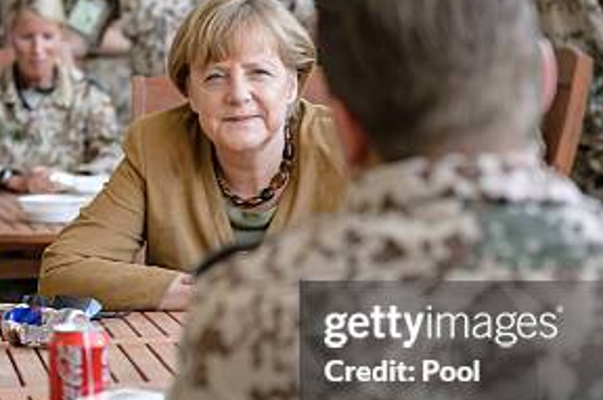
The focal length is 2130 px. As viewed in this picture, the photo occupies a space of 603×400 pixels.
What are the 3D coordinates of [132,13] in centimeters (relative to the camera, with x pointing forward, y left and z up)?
(734, 58, 64)

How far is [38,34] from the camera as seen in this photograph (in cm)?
638

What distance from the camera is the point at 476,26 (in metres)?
1.82

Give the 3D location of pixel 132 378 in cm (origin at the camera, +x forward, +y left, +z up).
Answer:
(290, 23, -24)

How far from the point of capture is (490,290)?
5.88 feet

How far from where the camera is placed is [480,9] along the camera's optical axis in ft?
5.99

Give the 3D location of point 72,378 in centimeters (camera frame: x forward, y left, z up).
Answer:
(254, 27, -21)

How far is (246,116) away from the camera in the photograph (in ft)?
11.8

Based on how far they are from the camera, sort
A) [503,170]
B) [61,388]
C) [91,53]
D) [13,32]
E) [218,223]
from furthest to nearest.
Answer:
[91,53], [13,32], [218,223], [61,388], [503,170]

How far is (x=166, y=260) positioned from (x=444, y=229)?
1.97 m

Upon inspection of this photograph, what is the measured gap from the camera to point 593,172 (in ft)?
26.4

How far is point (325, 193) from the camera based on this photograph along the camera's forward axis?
3.67 metres

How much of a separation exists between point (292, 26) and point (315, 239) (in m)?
1.91

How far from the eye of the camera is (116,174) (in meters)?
3.74

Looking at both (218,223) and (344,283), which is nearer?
(344,283)

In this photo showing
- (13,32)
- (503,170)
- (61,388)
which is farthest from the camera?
(13,32)

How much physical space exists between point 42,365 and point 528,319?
1383 millimetres

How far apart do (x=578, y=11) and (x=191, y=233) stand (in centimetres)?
435

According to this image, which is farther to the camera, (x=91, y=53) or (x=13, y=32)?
(x=91, y=53)

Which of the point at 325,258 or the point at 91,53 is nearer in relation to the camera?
the point at 325,258

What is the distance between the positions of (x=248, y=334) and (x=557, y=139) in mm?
3806

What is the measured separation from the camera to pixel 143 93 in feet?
17.6

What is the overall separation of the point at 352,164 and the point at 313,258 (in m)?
0.12
